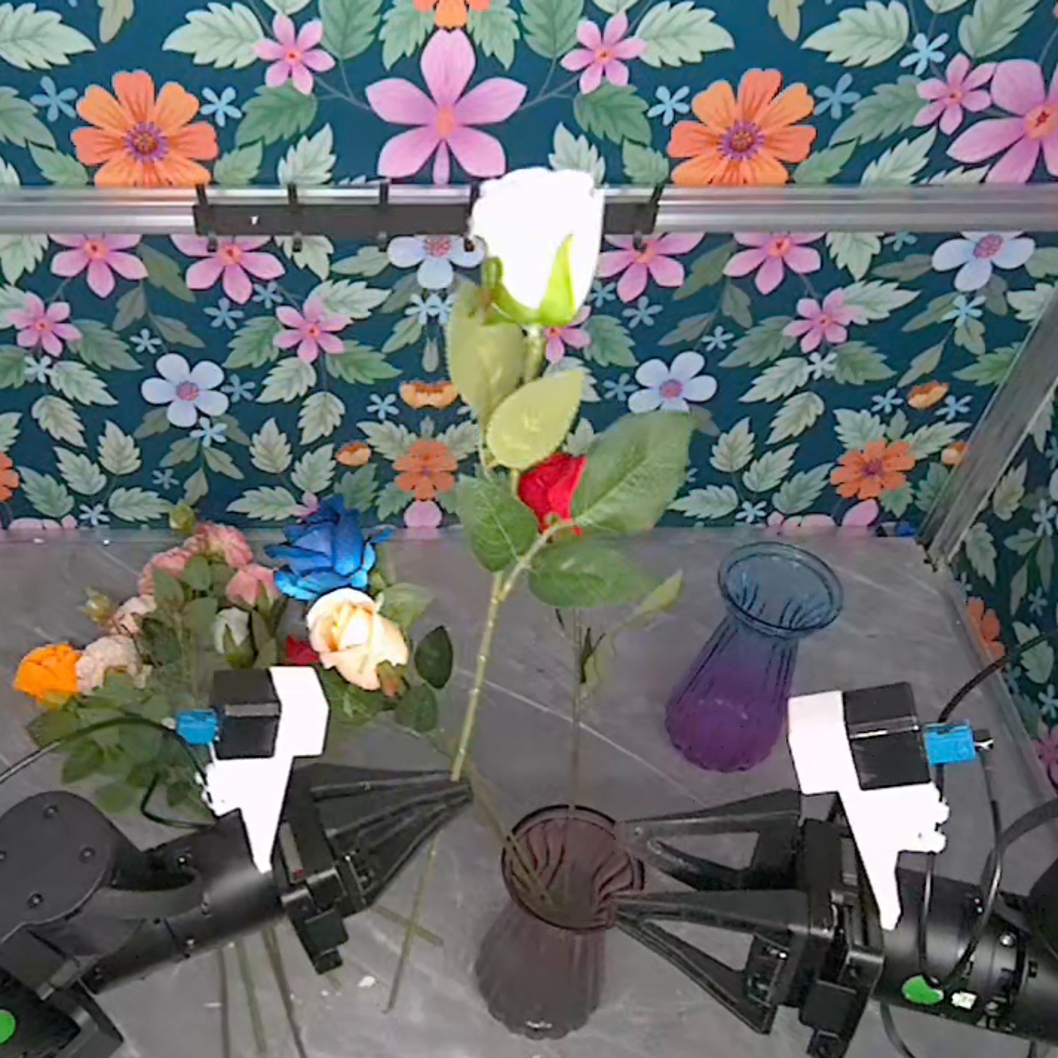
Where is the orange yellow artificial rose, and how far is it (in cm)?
(49, 672), 105.0 cm
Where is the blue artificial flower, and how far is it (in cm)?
(333, 551), 61.1 cm
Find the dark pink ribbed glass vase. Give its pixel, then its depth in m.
(570, 867), 0.778 m
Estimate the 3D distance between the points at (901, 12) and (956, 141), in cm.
13.2
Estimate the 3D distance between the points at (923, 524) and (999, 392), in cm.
18.7
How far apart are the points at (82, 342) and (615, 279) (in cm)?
51.8
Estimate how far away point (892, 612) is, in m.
1.16
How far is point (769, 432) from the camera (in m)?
1.16
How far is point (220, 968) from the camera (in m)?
0.91
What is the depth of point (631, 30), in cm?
84.2
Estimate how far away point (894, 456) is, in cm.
117.8
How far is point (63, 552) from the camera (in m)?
1.22
